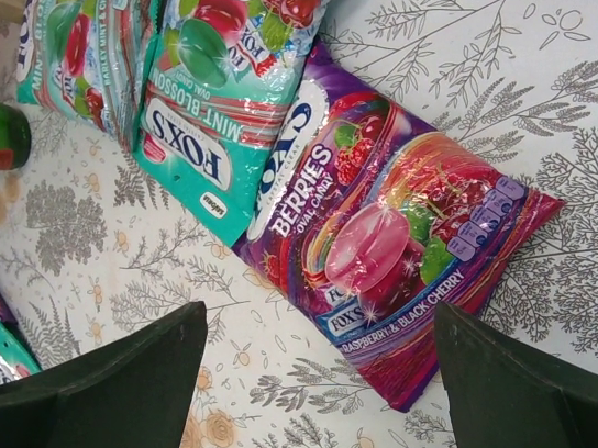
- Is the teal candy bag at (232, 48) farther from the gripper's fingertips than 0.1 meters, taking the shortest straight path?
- Yes.
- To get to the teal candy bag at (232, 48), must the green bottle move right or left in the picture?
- Right.
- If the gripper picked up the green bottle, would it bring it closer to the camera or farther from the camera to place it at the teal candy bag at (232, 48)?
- Closer.
